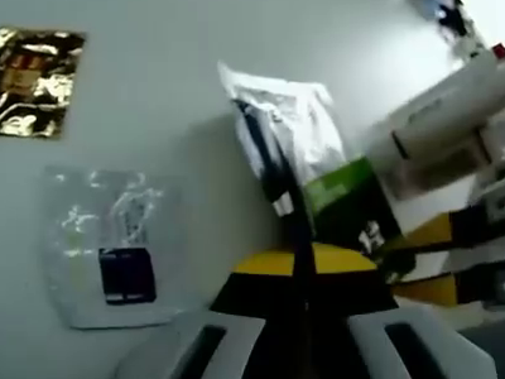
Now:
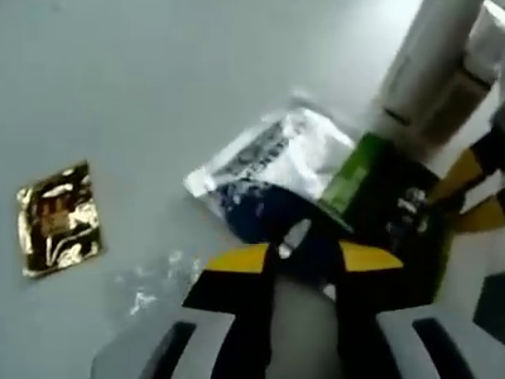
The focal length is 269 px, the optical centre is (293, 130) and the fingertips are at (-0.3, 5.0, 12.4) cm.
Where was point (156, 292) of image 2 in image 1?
[98, 210]
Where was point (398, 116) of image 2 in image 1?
[401, 147]
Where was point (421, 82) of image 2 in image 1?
[439, 129]
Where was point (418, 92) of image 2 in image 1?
[431, 136]
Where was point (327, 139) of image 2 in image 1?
[328, 138]
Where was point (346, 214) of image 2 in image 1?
[317, 218]
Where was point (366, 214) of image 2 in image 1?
[329, 233]
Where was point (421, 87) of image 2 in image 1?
[436, 133]
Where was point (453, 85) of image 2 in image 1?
[462, 146]
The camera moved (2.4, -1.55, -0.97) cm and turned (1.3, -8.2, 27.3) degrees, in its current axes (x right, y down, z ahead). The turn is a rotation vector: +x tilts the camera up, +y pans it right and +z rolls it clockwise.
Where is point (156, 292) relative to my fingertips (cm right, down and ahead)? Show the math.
Same point in image 1: (98, 210)
Lens distortion: too large to triangulate
Depth ≈ 10.0 cm
Right of the camera ≈ -6.6 cm
Down from the camera ≈ 7.8 cm
From the fingertips = (right, down, depth) - fingertips = (-6.6, 7.8, 10.0) - (-0.3, 5.0, 12.4) = (-6.3, 2.8, -2.4) cm
Between the fingers? no
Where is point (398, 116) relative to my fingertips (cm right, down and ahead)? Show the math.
Same point in image 1: (401, 147)
Lens distortion: small
Without the rotation = (401, 147) rotated by (-1.3, 8.2, -27.3) degrees = (444, 90)
Disparity in x = 444 - 398 = 46 px
Pixels from centre = 444 - 293 = 151 px
Depth = (focal length · move right - pixels from centre · move ahead) / disparity = (269 · 2.4 - 151 · (-0.97)) / 46 = (645.6 - (-146.47)) / 46 = 792.07 / 46 = 17.2 cm
Right of the camera ≈ 7.1 cm
Down from the camera ≈ -0.9 cm
From the fingertips = (right, down, depth) - fingertips = (7.1, -0.9, 17.2) - (-0.3, 5.0, 12.4) = (7.4, -5.9, 4.8) cm
Between the fingers? no
